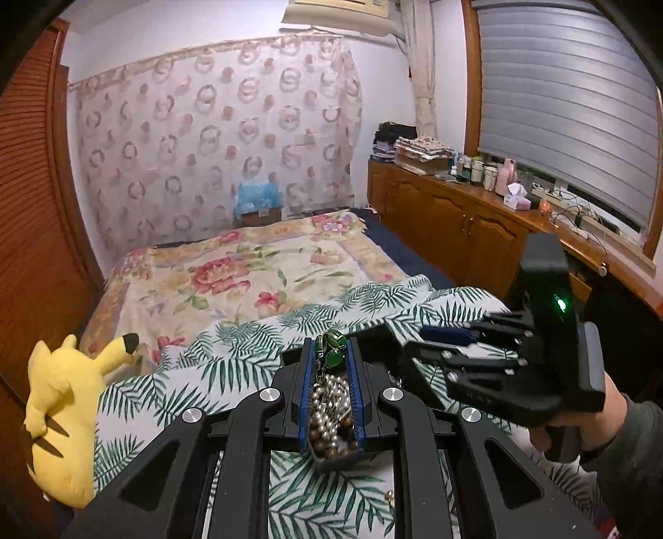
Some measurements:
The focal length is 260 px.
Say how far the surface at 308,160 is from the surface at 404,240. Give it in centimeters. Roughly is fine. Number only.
100
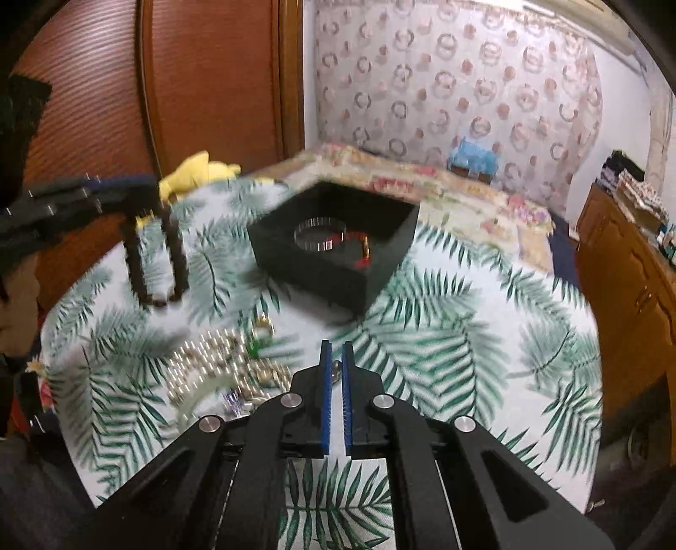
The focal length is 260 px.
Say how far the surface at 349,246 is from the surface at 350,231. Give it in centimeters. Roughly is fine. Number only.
3
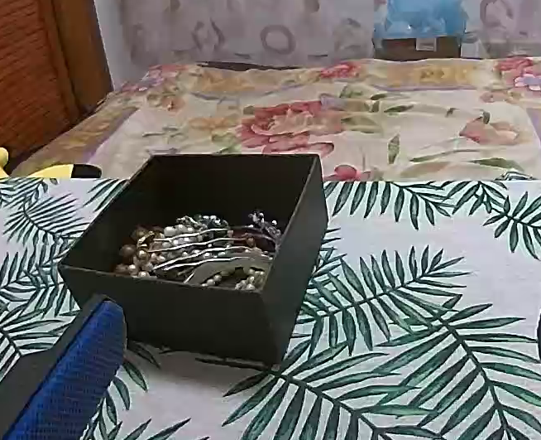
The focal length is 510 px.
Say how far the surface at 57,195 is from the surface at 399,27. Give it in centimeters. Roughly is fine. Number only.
174
